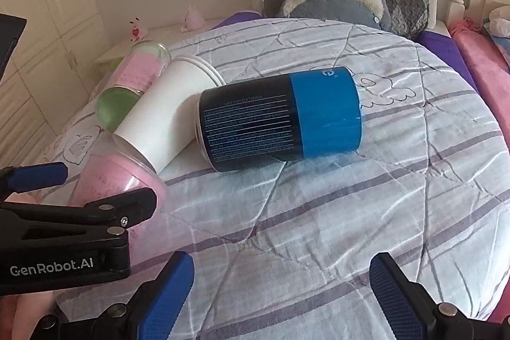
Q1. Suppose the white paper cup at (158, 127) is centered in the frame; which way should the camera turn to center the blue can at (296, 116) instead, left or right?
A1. right

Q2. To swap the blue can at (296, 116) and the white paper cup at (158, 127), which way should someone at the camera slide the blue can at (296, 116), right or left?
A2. left

